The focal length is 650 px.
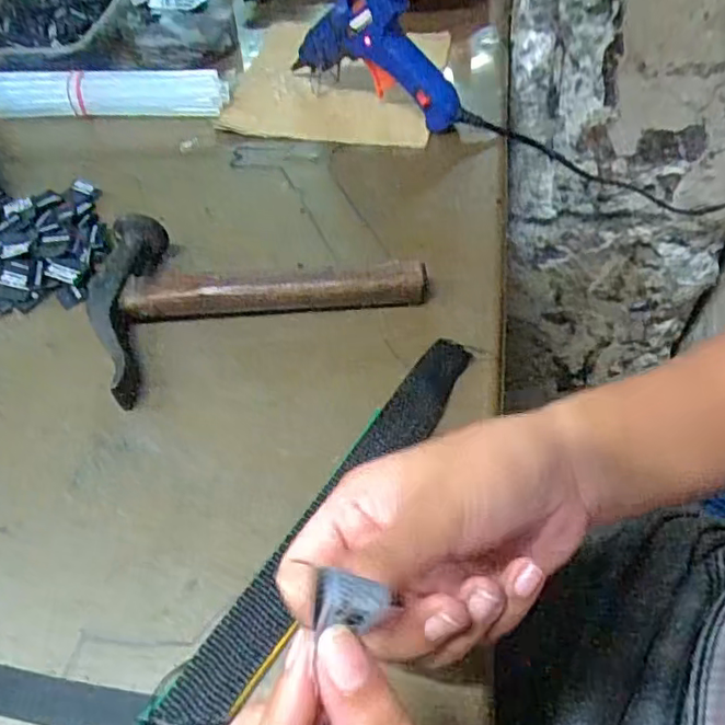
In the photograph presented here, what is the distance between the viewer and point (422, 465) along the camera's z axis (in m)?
0.231

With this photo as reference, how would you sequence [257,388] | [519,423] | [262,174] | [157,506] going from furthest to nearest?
[262,174], [257,388], [157,506], [519,423]

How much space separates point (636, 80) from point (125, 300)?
373 mm

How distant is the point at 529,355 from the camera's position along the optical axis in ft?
2.335

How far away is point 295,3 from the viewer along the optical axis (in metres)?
0.620

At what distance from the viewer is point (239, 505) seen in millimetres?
305

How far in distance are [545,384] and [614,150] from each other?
0.981 feet

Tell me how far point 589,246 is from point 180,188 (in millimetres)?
357

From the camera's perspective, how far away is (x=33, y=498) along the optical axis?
1.027 feet

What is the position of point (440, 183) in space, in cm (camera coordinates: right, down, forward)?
(5.2, -11.9, 43.4)

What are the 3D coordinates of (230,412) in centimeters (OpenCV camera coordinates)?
(-6.9, 2.6, 33.8)

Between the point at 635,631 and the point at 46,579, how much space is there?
312 millimetres

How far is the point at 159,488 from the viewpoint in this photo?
1.026 ft

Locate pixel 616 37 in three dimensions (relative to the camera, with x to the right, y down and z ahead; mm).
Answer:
(170, -218, 437)

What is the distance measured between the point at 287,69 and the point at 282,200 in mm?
151

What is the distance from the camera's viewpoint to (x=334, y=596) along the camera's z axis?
171mm

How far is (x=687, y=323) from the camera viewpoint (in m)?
0.670

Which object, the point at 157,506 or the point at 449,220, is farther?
the point at 449,220

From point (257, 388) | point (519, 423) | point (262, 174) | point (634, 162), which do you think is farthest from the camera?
point (634, 162)

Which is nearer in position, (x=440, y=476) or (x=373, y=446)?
(x=440, y=476)

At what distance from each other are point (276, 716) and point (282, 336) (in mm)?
232

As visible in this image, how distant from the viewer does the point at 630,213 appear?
54.6 cm

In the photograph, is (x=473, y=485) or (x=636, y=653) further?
(x=636, y=653)
